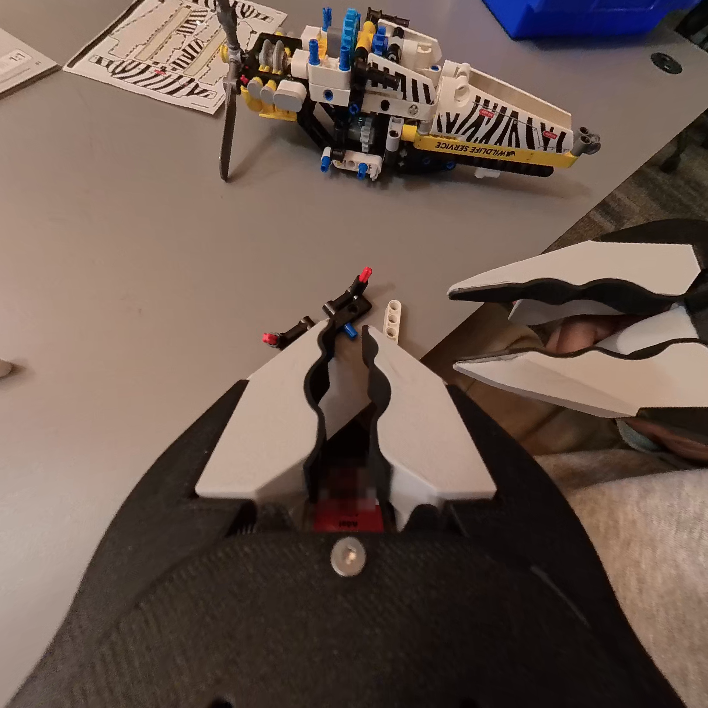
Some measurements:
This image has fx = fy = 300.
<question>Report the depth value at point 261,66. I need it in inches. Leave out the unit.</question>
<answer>6.7</answer>
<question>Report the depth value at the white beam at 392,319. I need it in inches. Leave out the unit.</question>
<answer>6.5</answer>
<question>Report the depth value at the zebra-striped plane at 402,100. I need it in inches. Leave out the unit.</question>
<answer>6.4</answer>
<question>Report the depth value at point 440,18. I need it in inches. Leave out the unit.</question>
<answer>11.2</answer>
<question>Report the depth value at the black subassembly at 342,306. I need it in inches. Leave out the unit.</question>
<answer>6.4</answer>
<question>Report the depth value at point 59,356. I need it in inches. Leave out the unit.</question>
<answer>5.5</answer>
